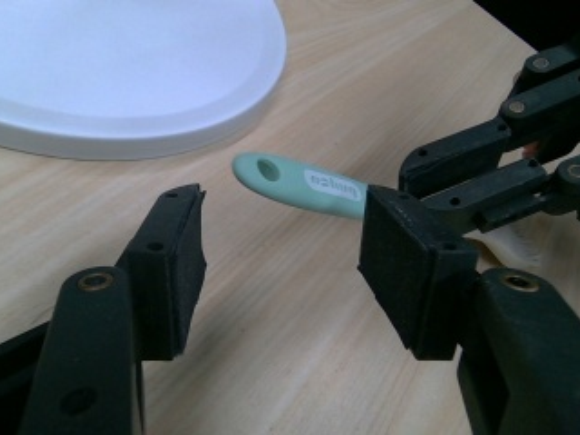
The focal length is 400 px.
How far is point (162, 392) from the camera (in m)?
0.117
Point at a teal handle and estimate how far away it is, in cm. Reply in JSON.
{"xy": [296, 183], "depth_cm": 10.6}
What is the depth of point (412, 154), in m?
0.142
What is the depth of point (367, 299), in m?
0.162
